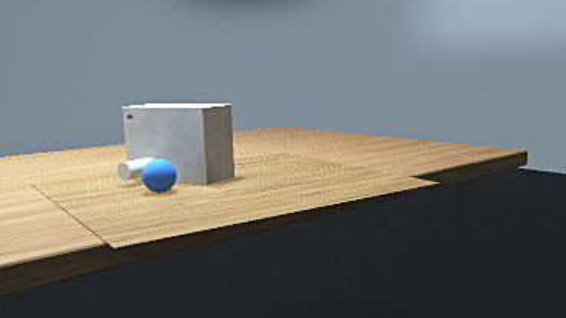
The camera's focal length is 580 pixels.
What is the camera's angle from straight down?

81°

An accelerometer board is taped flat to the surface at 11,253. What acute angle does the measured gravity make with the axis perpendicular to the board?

1°

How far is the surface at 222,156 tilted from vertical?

0°

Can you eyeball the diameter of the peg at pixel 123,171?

2.6 centimetres

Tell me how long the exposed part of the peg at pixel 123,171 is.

5.3 centimetres

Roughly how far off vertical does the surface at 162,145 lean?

0°

